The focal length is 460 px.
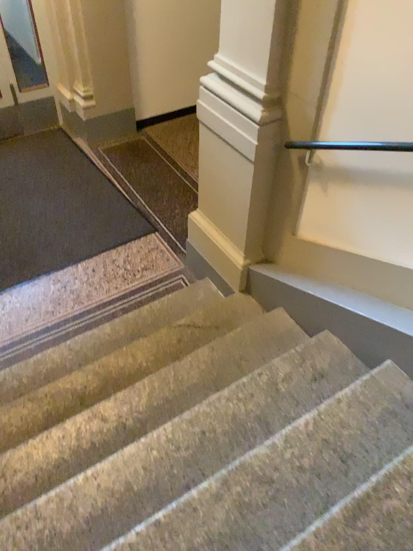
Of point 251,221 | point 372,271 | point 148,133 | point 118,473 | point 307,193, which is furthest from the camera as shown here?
point 148,133

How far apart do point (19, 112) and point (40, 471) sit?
3.74m

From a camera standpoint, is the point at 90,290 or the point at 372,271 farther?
the point at 90,290

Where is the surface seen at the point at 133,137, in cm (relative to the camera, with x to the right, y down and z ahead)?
(-74, -135, 469)

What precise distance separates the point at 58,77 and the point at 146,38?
914mm

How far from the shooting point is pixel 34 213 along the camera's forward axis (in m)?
3.78

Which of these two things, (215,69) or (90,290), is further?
(90,290)

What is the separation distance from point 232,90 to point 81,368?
167cm

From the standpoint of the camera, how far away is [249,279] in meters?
2.73

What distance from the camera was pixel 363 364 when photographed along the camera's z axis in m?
2.08

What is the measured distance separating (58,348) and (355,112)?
2066 millimetres

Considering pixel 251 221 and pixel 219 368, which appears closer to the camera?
pixel 219 368

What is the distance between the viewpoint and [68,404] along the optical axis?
2.27m

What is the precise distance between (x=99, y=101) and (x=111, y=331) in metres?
2.56

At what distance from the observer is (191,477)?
174cm

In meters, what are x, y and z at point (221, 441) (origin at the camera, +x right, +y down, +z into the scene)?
(0.06, 0.70, 1.85)

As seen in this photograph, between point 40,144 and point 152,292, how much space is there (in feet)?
7.71

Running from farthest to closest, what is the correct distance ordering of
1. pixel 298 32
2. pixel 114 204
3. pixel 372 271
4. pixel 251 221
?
1. pixel 114 204
2. pixel 251 221
3. pixel 372 271
4. pixel 298 32

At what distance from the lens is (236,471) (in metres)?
1.60

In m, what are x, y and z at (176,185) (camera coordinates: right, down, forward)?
(-0.27, -0.77, 4.15)

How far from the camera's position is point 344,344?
7.11 feet

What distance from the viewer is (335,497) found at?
5.07ft

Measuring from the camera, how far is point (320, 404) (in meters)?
1.84
